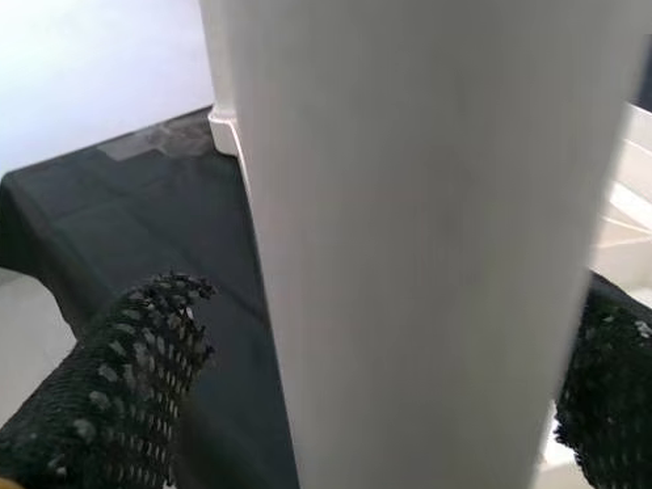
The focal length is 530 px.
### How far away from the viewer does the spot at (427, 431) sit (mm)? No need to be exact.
Estimated at 64 millimeters.

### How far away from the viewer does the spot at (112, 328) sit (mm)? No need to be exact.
Estimated at 74 millimeters.

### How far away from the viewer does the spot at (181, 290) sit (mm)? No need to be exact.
Estimated at 89 millimeters.

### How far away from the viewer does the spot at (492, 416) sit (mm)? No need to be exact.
Estimated at 64 millimeters.

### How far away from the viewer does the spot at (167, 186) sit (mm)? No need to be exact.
Estimated at 453 millimeters.

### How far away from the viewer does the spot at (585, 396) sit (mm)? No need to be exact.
Estimated at 77 millimeters.

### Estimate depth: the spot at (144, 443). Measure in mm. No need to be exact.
Its depth is about 70 millimeters.

